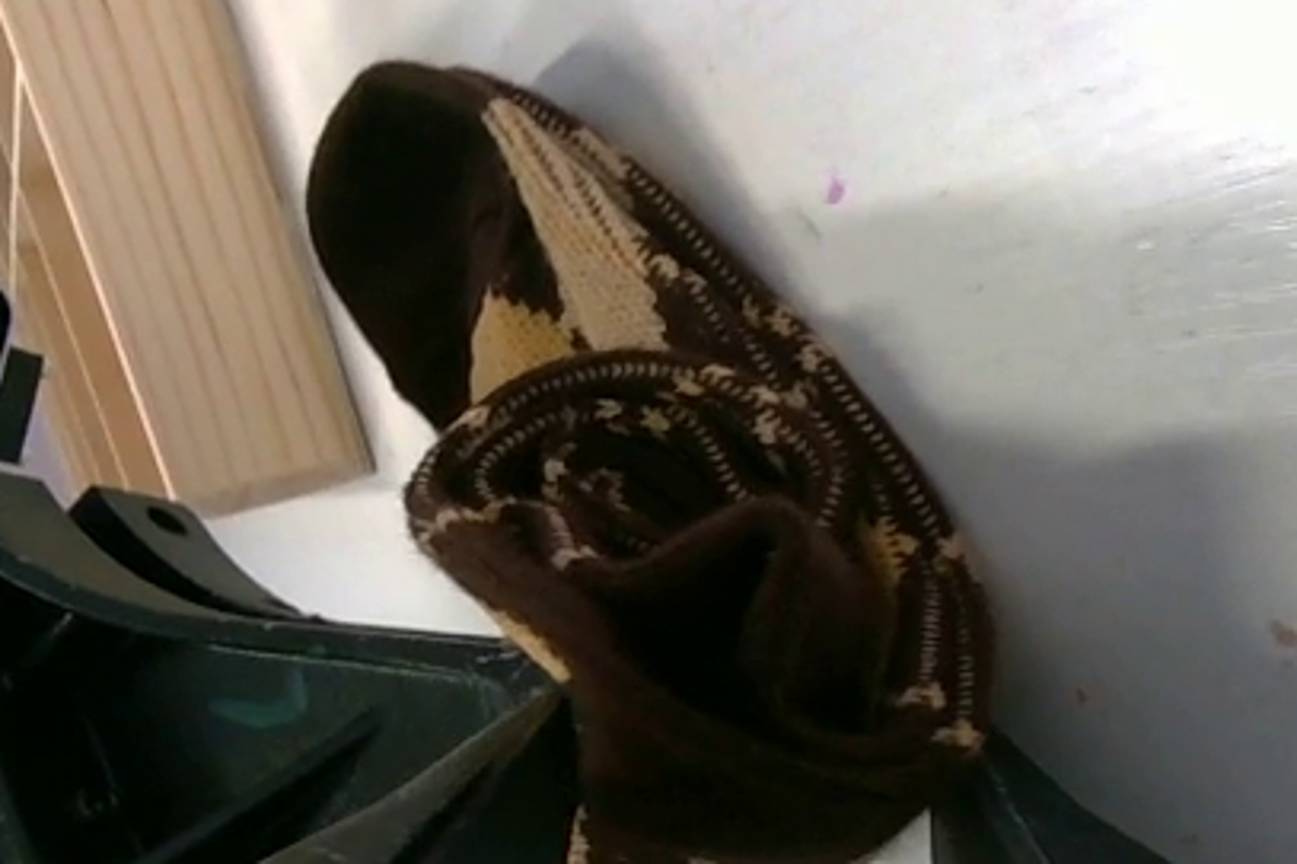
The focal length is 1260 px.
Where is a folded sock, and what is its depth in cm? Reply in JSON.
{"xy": [705, 585], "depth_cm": 12.1}
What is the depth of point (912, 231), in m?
0.128
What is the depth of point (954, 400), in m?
0.131
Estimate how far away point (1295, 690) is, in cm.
10.7
